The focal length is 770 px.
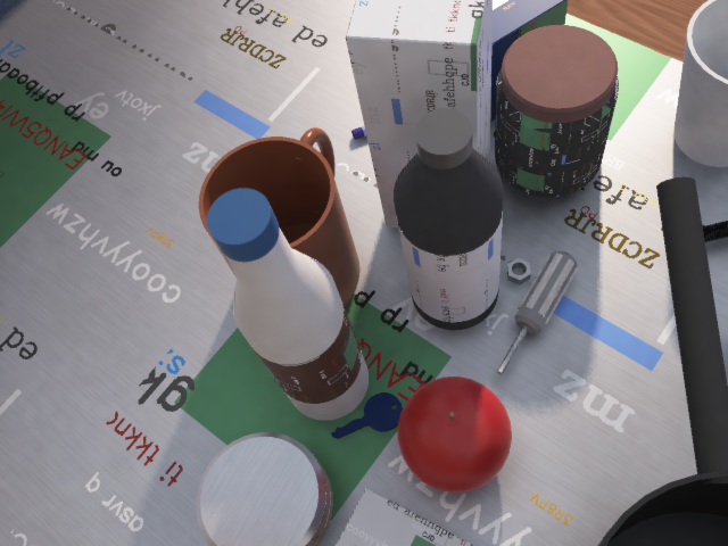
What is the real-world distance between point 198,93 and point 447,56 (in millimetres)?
340

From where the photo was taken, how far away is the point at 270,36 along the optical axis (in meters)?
0.715

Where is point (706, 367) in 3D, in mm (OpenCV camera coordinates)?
(186, 52, 419)

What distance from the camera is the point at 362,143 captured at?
2.120 feet

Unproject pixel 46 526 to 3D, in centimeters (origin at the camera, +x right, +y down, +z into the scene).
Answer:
(-22.1, 17.6, 53.6)

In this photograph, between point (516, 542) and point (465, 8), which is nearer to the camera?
point (465, 8)

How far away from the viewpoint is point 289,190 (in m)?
0.571

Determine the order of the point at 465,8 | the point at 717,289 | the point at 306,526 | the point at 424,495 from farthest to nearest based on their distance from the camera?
1. the point at 717,289
2. the point at 424,495
3. the point at 306,526
4. the point at 465,8

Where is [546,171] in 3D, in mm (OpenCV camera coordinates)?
(133, -74, 562)

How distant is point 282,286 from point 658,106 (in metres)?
0.390

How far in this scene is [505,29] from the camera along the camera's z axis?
1.847ft

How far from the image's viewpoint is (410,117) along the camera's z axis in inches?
18.72

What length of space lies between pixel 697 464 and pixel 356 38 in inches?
11.63

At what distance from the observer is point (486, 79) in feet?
1.611

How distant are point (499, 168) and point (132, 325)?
0.311 meters

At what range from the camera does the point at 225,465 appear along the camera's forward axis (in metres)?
0.502

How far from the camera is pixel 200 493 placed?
1.631 ft

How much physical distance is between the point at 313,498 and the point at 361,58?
0.269 meters

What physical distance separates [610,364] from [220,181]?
296 mm

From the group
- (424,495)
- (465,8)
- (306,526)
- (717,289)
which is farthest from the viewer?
(717,289)

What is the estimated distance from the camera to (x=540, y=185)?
581mm
